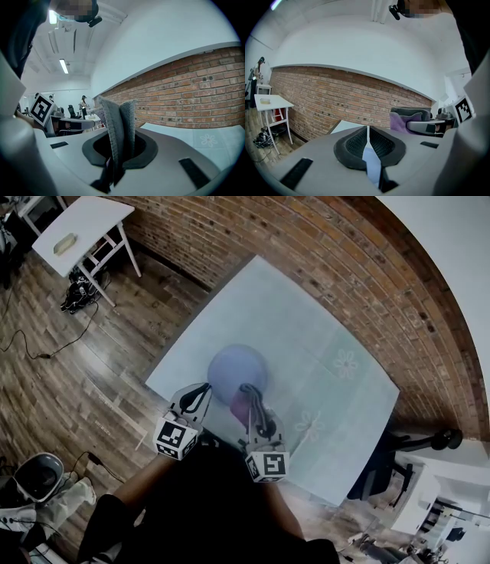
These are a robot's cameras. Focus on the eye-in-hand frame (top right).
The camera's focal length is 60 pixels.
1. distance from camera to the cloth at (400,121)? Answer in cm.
14.8 cm
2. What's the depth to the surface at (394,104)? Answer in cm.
83.0 cm
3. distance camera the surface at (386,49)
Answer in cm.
67.0 cm
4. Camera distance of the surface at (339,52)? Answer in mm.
595 mm
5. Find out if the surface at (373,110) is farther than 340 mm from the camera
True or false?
true
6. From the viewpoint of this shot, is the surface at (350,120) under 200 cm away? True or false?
true
